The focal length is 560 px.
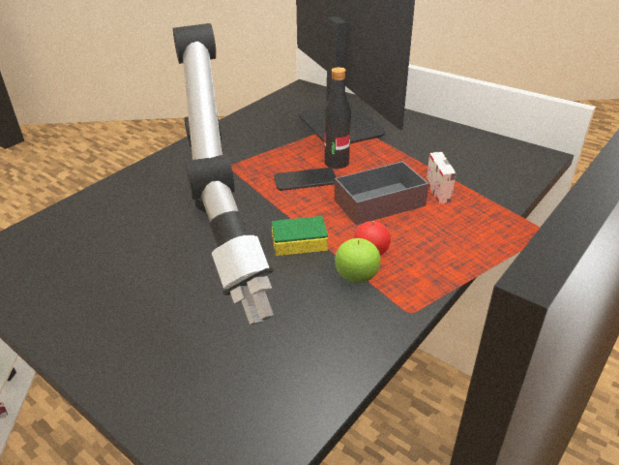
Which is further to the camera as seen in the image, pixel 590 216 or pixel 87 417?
pixel 87 417

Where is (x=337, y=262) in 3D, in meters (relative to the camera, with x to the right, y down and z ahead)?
(0.049, 0.052, 1.005)

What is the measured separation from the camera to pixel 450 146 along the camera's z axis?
1.430 metres

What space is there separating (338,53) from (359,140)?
0.221 meters

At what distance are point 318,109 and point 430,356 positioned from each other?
3.279ft

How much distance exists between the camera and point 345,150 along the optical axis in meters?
1.330

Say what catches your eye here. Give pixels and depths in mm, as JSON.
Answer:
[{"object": "monitor", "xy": [364, 55], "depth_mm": 1310}, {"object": "bottle", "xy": [338, 123], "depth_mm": 1281}, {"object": "bin", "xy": [379, 186], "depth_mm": 1273}, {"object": "phone", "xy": [305, 178], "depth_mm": 1303}]

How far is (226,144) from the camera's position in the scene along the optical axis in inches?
57.48

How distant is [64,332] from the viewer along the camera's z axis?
3.064 ft

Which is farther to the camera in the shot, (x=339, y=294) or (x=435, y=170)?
(x=435, y=170)

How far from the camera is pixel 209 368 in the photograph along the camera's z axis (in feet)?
2.863

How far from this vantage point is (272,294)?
1.007m

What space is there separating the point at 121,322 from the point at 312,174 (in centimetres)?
56.9

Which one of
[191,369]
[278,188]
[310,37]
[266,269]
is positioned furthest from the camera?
[310,37]

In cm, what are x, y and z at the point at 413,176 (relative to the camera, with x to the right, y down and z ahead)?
(22.4, -12.0, 123.3)

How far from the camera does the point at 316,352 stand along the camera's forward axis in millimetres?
899

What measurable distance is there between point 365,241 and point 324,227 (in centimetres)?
12.0

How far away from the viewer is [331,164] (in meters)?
1.348
